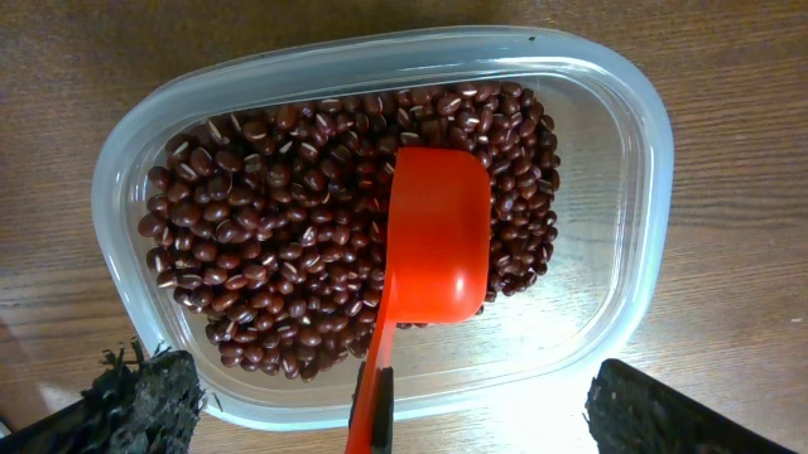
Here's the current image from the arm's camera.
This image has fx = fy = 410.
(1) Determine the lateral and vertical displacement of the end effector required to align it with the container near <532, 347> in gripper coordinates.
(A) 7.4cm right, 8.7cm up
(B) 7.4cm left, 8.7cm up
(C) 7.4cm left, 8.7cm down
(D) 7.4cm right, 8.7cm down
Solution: D
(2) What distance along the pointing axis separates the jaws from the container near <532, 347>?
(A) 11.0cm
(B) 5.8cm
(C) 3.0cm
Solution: A
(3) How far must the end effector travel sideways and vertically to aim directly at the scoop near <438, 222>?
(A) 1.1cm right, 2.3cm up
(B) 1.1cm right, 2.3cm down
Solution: A
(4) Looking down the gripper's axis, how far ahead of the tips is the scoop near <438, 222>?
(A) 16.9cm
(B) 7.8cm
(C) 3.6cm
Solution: C
